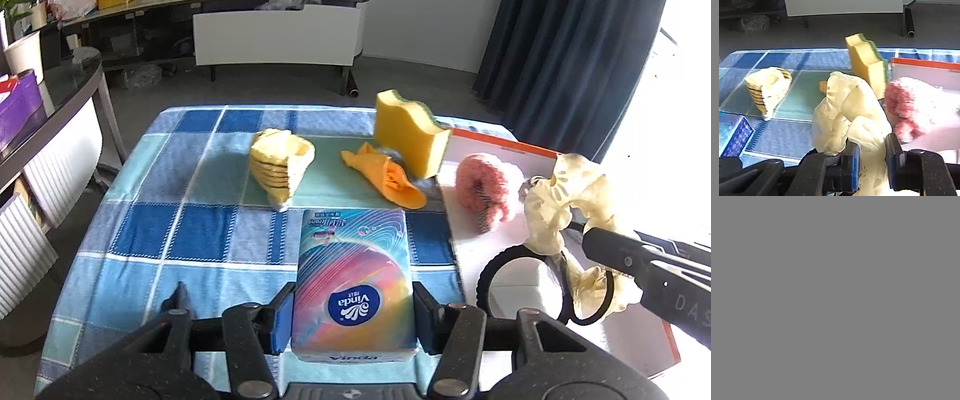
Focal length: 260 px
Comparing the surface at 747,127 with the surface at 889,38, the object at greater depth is the surface at 889,38.
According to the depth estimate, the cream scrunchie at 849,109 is 0.15 metres from the camera.
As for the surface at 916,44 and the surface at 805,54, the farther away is the surface at 916,44.
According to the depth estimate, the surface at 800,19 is 1.74 metres from the camera.
